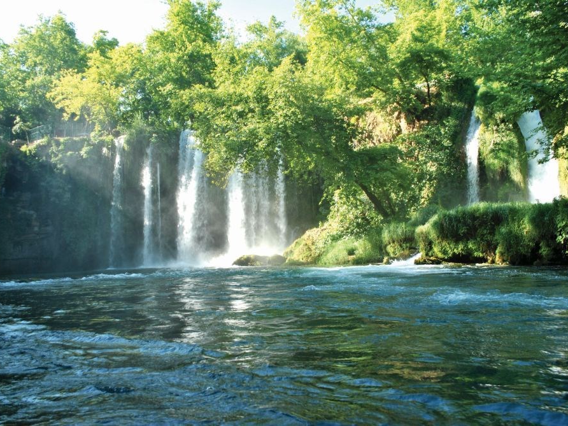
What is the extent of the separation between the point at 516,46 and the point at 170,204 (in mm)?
23009

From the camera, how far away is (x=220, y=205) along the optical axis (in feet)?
98.4

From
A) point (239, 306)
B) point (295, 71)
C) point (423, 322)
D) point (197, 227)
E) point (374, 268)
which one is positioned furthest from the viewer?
point (197, 227)

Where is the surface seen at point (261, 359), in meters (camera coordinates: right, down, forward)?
(-0.22, 1.42, 4.72)

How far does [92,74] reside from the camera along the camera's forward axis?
35324 millimetres

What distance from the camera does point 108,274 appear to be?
21528mm

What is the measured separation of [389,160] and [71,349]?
56.7ft

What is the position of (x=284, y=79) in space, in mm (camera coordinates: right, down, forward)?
(12, -5553, 20220)

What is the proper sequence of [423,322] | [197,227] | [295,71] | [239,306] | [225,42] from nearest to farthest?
1. [423,322]
2. [239,306]
3. [295,71]
4. [197,227]
5. [225,42]

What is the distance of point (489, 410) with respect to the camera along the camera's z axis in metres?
3.18

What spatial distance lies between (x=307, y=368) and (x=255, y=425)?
52.2 inches

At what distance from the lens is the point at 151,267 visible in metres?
27.2

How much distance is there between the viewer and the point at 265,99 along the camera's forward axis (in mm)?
22430

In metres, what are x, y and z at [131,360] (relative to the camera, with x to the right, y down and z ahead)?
(-1.55, 1.50, 4.93)

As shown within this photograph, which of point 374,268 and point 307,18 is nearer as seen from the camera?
point 374,268

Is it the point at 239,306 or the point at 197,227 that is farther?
the point at 197,227

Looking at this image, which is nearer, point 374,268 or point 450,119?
point 374,268

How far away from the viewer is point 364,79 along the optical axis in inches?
923

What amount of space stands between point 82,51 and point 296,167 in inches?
1259

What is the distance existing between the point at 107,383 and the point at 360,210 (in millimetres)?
19826

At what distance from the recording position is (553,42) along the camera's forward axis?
12770 mm

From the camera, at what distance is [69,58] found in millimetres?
45665

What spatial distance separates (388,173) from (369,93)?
6.07 metres
